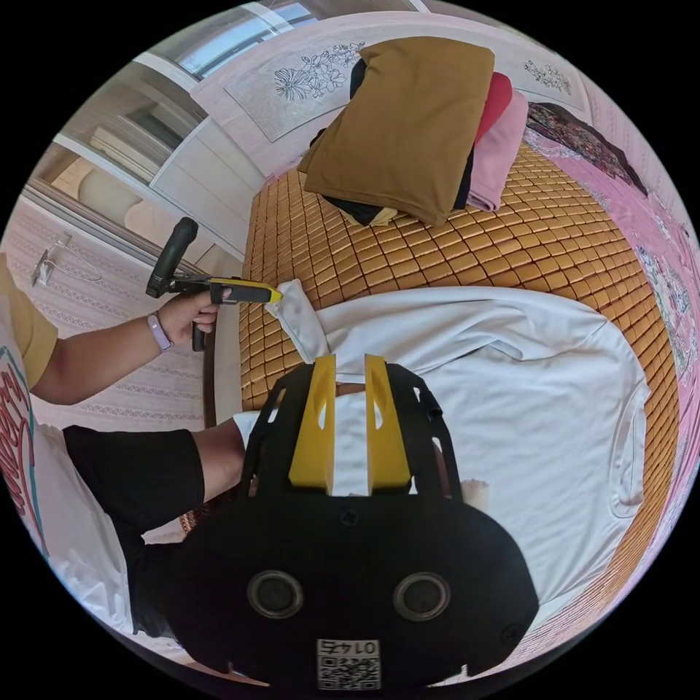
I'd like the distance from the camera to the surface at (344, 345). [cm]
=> About 26.0 cm
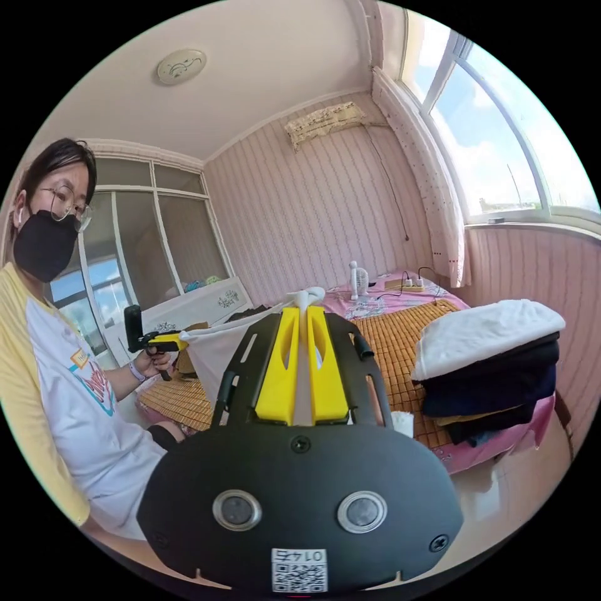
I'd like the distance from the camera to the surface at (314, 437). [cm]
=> About 4.5 cm
